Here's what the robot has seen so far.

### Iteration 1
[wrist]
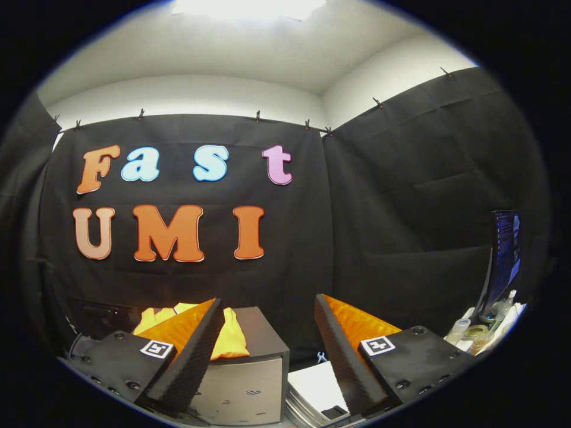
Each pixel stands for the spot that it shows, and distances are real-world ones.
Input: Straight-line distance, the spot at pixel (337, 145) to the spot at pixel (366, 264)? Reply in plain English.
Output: About 93.2 cm apart.

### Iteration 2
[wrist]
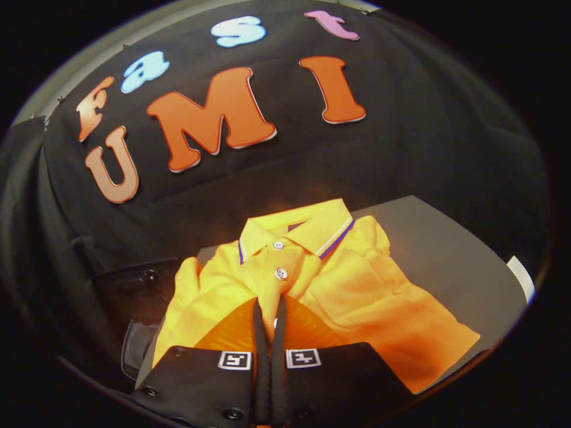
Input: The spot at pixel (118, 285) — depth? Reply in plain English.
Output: Approximately 31.9 cm.
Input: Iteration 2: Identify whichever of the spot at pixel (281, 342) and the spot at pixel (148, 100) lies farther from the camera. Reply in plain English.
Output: The spot at pixel (148, 100) is the more distant one.
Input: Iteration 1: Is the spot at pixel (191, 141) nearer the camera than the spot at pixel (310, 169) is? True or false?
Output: True
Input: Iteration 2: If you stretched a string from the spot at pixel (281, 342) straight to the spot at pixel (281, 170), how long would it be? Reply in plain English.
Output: It's about 60.7 cm.
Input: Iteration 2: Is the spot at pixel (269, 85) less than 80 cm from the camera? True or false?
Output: True
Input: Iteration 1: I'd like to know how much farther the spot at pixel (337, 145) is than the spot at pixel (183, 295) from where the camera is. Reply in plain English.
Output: Depth difference is 46.3 cm.
